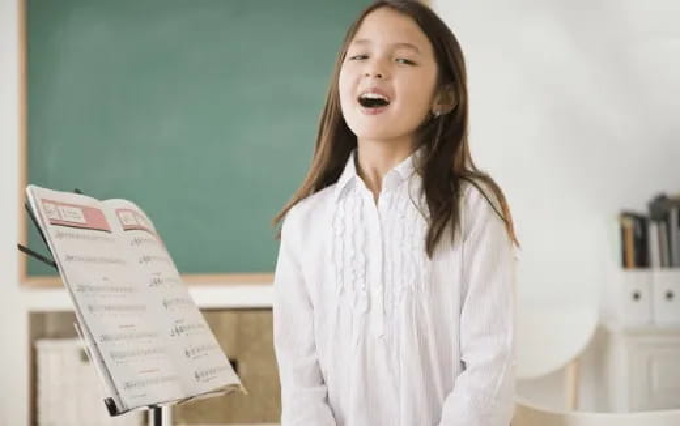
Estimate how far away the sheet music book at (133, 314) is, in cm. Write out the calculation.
Endpoints: (73, 192), (158, 406)
Actual span ≈ 31.0 cm
Span in the image = √((158 - 73)² + (406 - 192)²) = 230 px
Focal length ≈ 1600 px
Distance = focal length × actual span / span in the image = 1600 × 31.0 / 230 = 215.7 cm
